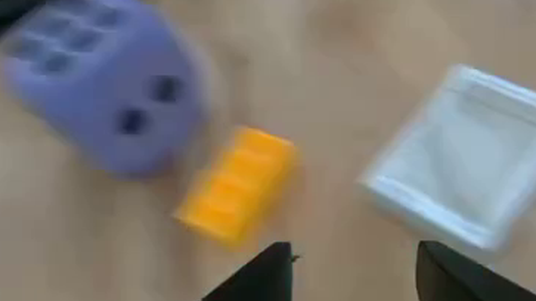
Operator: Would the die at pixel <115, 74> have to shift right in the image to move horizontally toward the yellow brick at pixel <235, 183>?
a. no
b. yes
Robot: b
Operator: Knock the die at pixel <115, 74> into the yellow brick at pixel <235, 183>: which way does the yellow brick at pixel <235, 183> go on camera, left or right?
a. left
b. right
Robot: b
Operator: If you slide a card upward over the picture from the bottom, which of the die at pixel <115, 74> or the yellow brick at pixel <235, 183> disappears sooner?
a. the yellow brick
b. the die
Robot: a
